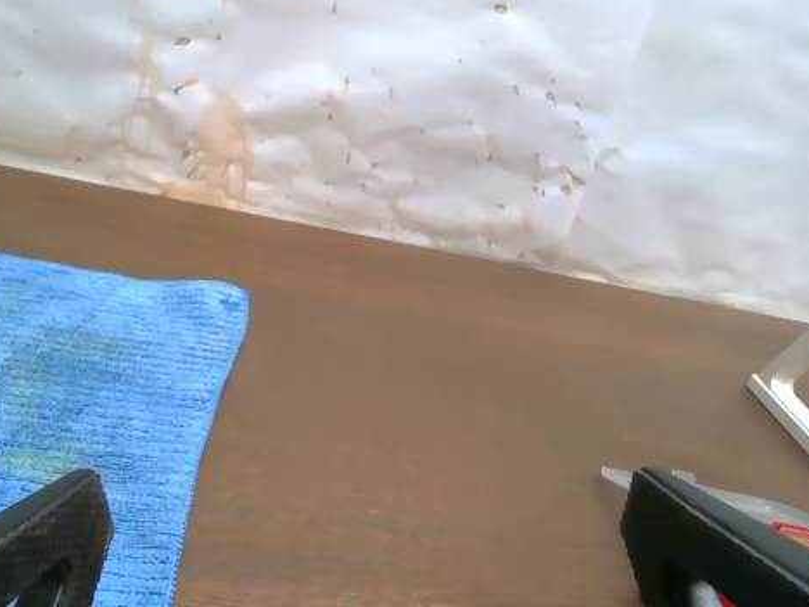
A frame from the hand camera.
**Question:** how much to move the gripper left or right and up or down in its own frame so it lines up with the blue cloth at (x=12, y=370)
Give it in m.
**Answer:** 0.217 m to the left, then 0.114 m down.

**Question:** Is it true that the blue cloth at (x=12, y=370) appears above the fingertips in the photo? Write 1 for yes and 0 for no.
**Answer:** 1.

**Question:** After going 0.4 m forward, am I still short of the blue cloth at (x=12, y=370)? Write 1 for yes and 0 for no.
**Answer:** 0

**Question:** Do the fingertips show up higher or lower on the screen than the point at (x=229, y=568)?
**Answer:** Higher.

